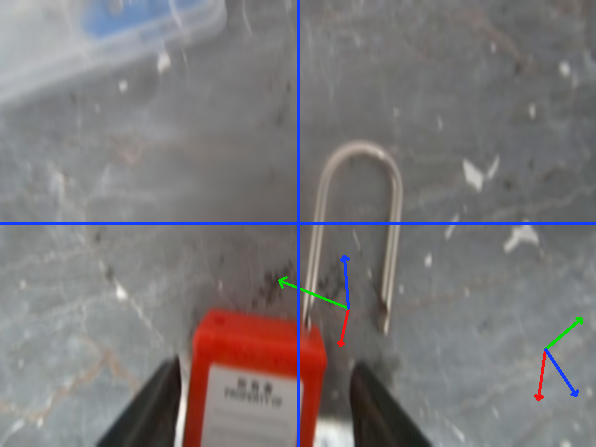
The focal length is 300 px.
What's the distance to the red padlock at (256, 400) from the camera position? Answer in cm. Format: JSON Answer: {"result_cm": 8.7}
